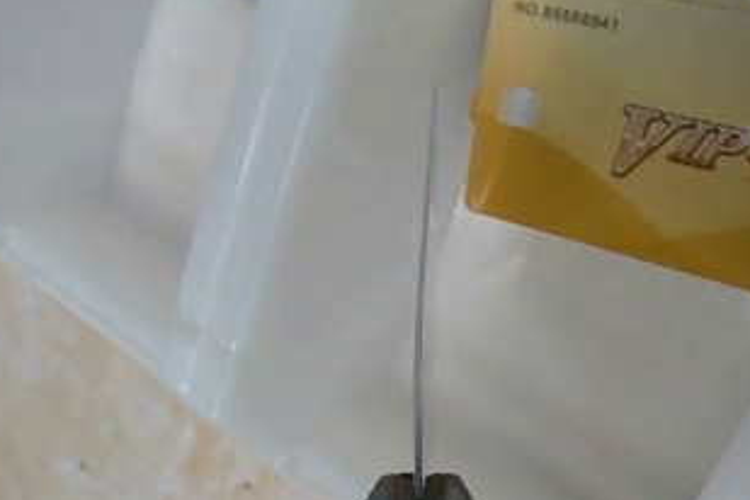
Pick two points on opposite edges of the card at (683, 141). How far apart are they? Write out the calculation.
Real size ≈ 5.3 cm
Edges: (646, 259), (725, 9)
Apparent size = √((725 − 646)² + (259 − 9)²) = 262 px
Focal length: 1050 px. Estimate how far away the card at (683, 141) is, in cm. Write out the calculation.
Distance = focal length × real size / apparent size = 1050 × 5.3 / 262 = 21.2 cm
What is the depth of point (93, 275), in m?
0.31
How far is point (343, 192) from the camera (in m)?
0.23
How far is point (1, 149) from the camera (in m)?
0.30
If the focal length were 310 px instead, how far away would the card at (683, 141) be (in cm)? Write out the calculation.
Distance = focal length × real size / apparent size = 310 × 5.3 / 262 = 6.3 cm
